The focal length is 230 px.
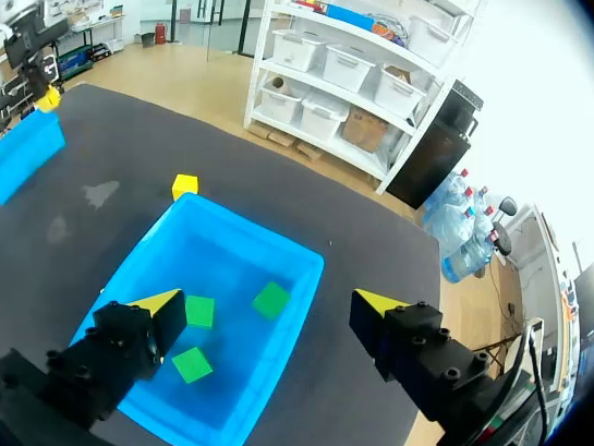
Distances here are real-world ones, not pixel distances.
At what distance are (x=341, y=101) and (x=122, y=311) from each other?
1.666 meters

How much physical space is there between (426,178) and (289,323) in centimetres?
153.3

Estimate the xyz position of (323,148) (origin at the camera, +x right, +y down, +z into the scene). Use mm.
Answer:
(182, -498, 1497)

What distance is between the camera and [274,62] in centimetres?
119.0

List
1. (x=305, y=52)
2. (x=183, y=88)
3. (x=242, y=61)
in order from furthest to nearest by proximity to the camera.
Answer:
(x=242, y=61), (x=183, y=88), (x=305, y=52)

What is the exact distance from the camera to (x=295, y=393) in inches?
8.32

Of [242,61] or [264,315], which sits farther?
[242,61]

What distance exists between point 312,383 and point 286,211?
24.5 centimetres

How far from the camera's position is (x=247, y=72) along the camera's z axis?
2.244 metres

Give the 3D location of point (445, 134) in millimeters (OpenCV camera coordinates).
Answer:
(911, -515, 1110)

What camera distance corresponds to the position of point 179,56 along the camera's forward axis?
2266 millimetres

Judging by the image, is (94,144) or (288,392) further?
(94,144)

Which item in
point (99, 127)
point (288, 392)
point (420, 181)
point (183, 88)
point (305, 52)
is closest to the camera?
point (288, 392)

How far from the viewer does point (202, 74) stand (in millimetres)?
2014

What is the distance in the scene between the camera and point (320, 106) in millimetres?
1327

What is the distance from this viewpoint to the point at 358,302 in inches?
4.26

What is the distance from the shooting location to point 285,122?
1490 millimetres

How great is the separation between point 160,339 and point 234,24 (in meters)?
3.753

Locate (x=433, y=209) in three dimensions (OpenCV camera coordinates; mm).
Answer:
(958, -81, 1414)

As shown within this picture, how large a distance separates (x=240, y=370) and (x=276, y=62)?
1.530 meters

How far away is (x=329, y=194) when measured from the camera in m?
0.392

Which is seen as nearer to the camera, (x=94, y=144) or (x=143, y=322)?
(x=143, y=322)

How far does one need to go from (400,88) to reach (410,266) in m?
1.111
